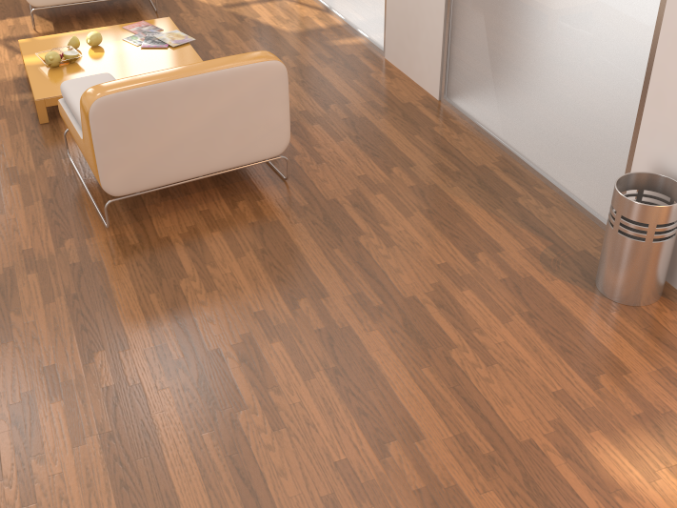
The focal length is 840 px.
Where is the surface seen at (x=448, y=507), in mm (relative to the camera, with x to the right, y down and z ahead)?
(322, 743, 2538)

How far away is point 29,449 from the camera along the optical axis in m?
2.70

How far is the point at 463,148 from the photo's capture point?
14.3 feet

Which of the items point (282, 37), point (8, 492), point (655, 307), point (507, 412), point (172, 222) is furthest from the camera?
point (282, 37)

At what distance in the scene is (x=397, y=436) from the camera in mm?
2758

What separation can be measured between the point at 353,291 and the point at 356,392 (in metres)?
0.56

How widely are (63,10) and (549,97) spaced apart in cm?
397

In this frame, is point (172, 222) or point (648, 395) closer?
point (648, 395)

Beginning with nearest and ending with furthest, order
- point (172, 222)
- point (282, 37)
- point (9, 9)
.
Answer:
point (172, 222)
point (282, 37)
point (9, 9)

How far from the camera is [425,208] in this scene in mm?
3886

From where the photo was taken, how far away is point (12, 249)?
143 inches

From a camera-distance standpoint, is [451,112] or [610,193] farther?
[451,112]

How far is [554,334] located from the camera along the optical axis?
125 inches

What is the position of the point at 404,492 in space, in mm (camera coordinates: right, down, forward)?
(195, 712, 2580)

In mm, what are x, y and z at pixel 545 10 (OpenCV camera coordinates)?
(914, -1081, 3754)

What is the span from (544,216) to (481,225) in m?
0.30

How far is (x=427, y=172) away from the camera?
4150mm

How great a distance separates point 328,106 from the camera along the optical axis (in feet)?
15.7

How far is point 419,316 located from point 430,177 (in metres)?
1.06

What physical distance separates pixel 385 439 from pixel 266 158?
164 cm

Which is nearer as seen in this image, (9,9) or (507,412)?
(507,412)

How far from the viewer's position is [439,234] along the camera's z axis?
146 inches

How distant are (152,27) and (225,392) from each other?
10.8 feet
